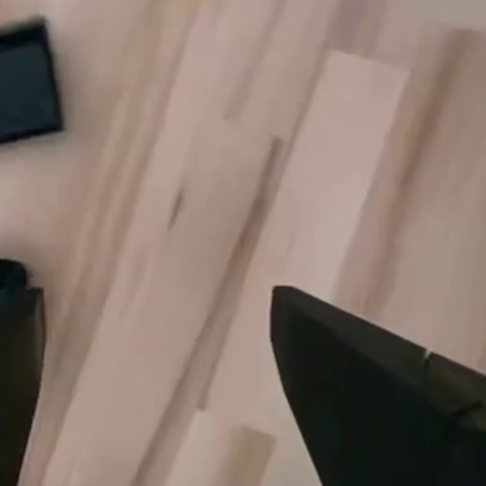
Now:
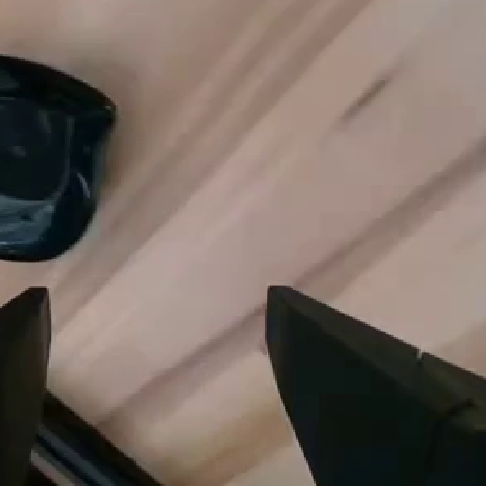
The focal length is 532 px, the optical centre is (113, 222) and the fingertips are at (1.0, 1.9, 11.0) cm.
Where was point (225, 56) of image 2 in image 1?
[86, 213]
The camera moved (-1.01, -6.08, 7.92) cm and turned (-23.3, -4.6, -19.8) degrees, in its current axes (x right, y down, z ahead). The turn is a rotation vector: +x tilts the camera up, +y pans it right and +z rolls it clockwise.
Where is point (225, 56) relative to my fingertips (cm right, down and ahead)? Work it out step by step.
Match in image 1: (86, 213)
Lens distortion: small
Corrected for the turn = (86, 213) rotated by (23.3, 4.6, 19.8) degrees = (173, -15)
Parallax in y = -15 - 56 = -71 px
Pixels from centre = -15 - 222 = -237 px
Depth = (focal length * move down - pixels from centre * move ahead) / parallax = (532 * (-6.08) - (-237) * 7.92) / (-71) = (-3234.56 - (-1877.04)) / (-71) = -1357.52 / (-71) = 19.1 cm
Right of the camera = (x - centre x) * depth / focal length = (225 - 113) * 19.1 / 532 = 4.0 cm
Down from the camera = (y - centre y) * depth / focal length = (56 - 222) * 19.1 / 532 = -6.0 cm
From the fingertips = (right, down, depth) - fingertips = (4.0, -6.0, 19.1) - (1.0, 1.9, 11.0) = (3.0, -7.9, 8.1) cm
Is that point where the fingertips would close? no
